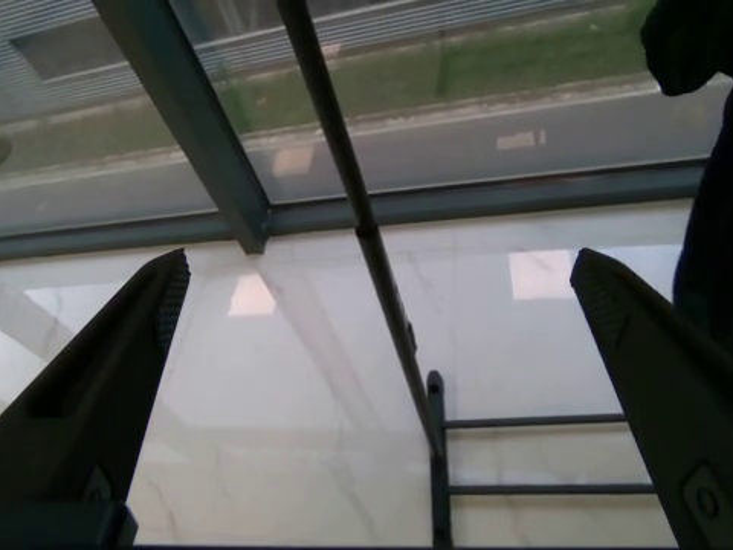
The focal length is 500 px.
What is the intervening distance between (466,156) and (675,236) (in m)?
0.569

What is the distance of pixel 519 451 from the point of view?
1074mm

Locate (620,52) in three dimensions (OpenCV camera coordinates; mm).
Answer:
(580, -510, 1174)

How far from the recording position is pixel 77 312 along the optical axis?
1.586 metres

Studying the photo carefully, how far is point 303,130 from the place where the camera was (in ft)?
4.591

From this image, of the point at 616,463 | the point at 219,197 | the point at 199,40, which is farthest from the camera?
the point at 219,197

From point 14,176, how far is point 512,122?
1622 mm

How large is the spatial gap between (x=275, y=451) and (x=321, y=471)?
0.415 feet

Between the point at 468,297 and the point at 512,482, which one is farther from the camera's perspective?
the point at 468,297

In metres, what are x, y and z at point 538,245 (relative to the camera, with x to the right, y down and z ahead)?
(0.463, -0.079, 1.387)

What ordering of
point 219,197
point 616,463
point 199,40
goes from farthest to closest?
point 219,197 → point 199,40 → point 616,463

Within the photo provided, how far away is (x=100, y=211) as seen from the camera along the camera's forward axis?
5.658ft

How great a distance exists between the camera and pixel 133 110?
4.529 feet

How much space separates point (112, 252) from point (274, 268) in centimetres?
66.5

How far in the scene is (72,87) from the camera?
4.373 ft

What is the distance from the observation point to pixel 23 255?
5.941ft

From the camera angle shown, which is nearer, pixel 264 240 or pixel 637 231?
pixel 637 231

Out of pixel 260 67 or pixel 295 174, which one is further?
pixel 295 174

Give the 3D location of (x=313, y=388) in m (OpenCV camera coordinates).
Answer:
(-0.138, 0.290, 1.249)

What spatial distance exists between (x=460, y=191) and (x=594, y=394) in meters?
0.676

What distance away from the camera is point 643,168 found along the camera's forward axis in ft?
4.600

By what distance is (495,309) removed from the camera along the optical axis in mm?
1290

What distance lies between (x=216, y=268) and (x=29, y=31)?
0.801 meters
